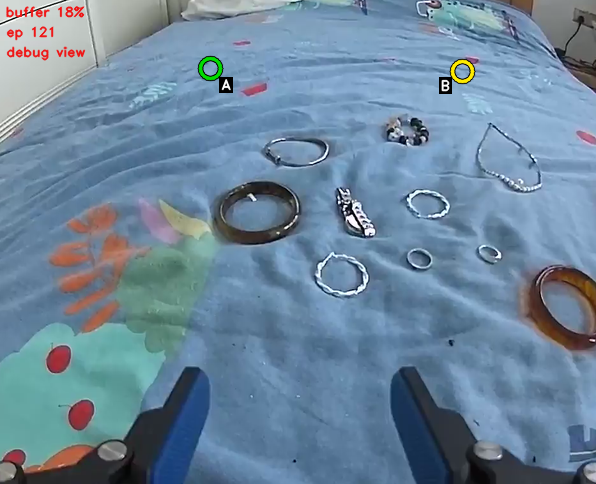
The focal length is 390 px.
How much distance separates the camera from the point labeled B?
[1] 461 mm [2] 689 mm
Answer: 2
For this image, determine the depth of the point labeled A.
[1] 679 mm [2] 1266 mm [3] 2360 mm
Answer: 1
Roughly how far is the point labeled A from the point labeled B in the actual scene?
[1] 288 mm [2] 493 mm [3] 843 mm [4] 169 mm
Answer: 2
